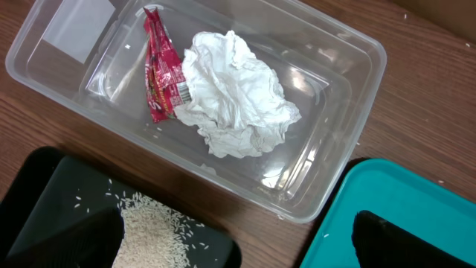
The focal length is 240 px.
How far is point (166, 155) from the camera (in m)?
0.224
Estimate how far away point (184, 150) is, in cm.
31.5
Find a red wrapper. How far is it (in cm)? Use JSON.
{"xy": [167, 89], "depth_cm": 29.9}
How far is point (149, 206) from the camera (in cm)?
30.6
